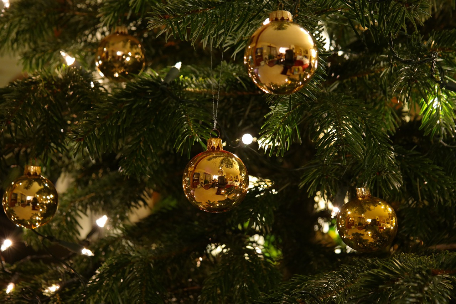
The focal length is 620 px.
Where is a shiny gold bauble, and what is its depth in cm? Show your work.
Location: (281, 55)
Edge pixels: (278, 93), (283, 10)
Size in pixels = √((283 − 278)² + (93 − 10)²) = 83 px
Physical size ≈ 6.9 cm
Depth = focal length × physical size / size in pixels = 620 × 6.9 / 83 = 51.5 cm
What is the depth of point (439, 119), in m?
0.645
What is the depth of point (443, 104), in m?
0.649
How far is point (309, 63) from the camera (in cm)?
51.4
